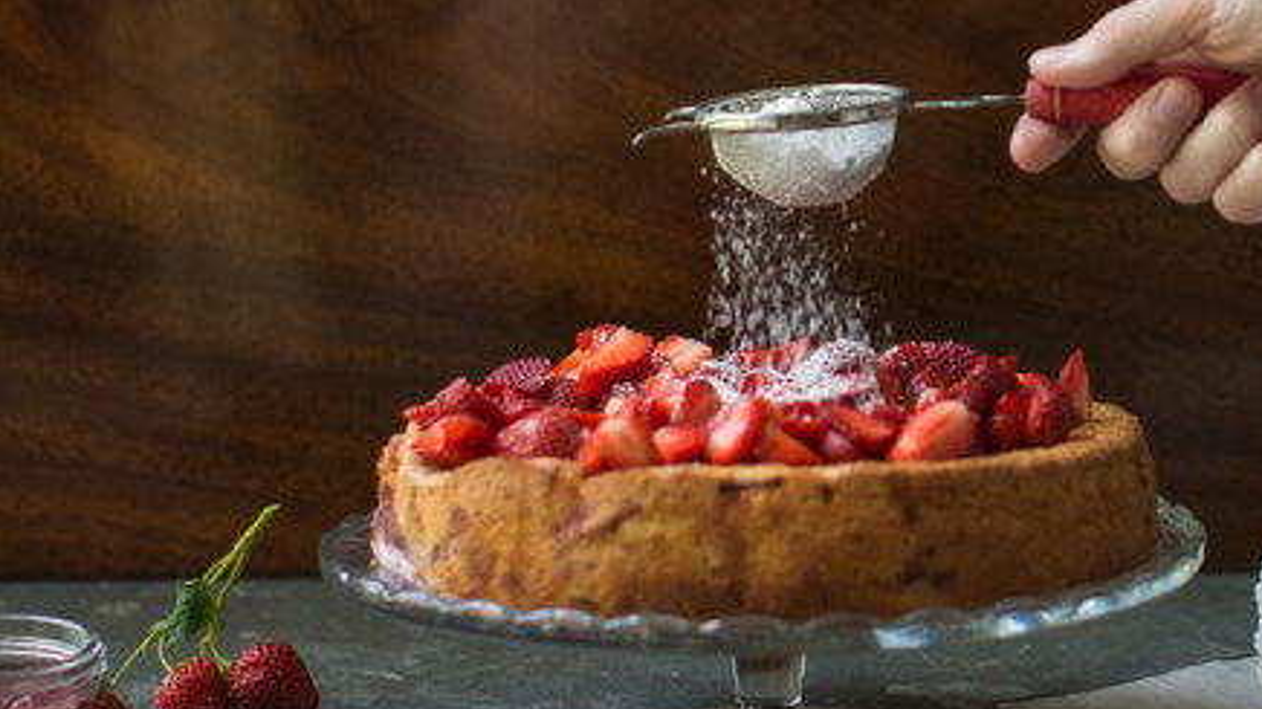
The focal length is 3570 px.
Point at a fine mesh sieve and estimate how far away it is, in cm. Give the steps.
Position in the image: (866, 120)
Edge pixels: (635, 143), (1243, 79)
Size in pixels = sqrt((1243 - 635)^2 + (143 - 79)^2) = 611 px
True size ≈ 20.5 cm
Depth = focal length * true size / size in pixels = 3570 * 20.5 / 611 = 119.8 cm
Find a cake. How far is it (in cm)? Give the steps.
Position in the image: (762, 478)
Edge pixels: (380, 484), (1150, 478)
Size in pixels = sqrt((1150 - 380)^2 + (484 - 478)^2) = 770 px
True size ≈ 24.0 cm
Depth = focal length * true size / size in pixels = 3570 * 24.0 / 770 = 111.3 cm
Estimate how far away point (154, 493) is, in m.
1.495
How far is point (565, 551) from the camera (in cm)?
109.2
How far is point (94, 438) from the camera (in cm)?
148.4
